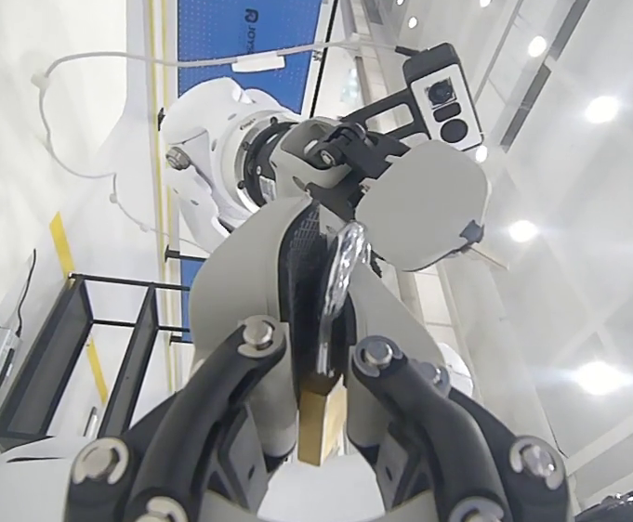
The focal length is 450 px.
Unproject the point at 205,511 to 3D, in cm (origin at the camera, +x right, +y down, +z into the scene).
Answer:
(-1.6, 3.7, 6.7)

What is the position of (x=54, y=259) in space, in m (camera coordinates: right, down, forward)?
(-1.182, -0.006, 2.010)

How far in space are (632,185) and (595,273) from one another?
35.85 inches

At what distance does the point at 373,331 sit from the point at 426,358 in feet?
0.04

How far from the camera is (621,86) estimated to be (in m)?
3.99

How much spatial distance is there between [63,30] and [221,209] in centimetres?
22.4

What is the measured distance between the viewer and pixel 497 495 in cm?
6.6

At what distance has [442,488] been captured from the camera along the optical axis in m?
0.07

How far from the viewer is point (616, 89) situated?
4021mm

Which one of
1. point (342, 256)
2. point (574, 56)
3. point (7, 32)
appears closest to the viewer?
point (342, 256)

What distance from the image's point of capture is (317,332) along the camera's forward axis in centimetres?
11.8

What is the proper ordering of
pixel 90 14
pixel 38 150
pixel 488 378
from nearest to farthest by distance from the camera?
pixel 38 150 < pixel 90 14 < pixel 488 378

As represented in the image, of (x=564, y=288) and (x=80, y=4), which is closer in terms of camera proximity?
(x=80, y=4)

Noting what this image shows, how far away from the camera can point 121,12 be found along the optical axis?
0.52 metres

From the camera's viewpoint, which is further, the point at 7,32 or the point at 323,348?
the point at 7,32

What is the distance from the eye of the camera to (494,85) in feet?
18.64

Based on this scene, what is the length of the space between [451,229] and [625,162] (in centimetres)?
481.0

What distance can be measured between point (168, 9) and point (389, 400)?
126.46 inches

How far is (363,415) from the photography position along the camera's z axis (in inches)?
3.63

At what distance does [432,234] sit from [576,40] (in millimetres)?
5549

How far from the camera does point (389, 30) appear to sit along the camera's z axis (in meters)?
7.53

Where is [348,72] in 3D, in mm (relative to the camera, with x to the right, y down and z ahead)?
(525, -3124, 7245)

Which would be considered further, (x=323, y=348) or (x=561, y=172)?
(x=561, y=172)
